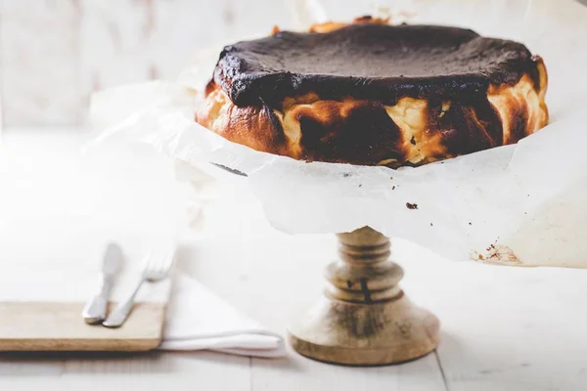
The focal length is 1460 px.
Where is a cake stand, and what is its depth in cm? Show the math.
Position in the image: (363, 308)
Endpoints: (216, 163), (400, 361)
Size in pixels = √((400 − 216)² + (361 − 163)²) = 270 px
Real size ≈ 19.8 cm
Depth = focal length × real size ÷ size in pixels = 1460 × 19.8 ÷ 270 = 107.1 cm
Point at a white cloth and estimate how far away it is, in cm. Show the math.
Position in the image: (213, 325)
Endpoints: (168, 306), (285, 353)
Size in pixels = √((285 − 168)² + (353 − 306)²) = 126 px
Real size ≈ 9.1 cm
Depth = focal length × real size ÷ size in pixels = 1460 × 9.1 ÷ 126 = 105.4 cm
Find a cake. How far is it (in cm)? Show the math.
Position in the image: (375, 94)
Endpoints: (204, 94), (545, 91)
Size in pixels = √((545 − 204)² + (94 − 91)²) = 341 px
Real size ≈ 23.4 cm
Depth = focal length × real size ÷ size in pixels = 1460 × 23.4 ÷ 341 = 100.2 cm
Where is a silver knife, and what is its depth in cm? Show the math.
Position in the image: (105, 287)
Endpoints: (91, 324), (117, 244)
Size in pixels = √((117 − 91)² + (324 − 244)²) = 84 px
Real size ≈ 6.3 cm
Depth = focal length × real size ÷ size in pixels = 1460 × 6.3 ÷ 84 = 109.5 cm
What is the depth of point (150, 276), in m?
1.123
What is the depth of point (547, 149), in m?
0.995
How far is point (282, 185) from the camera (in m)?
0.975
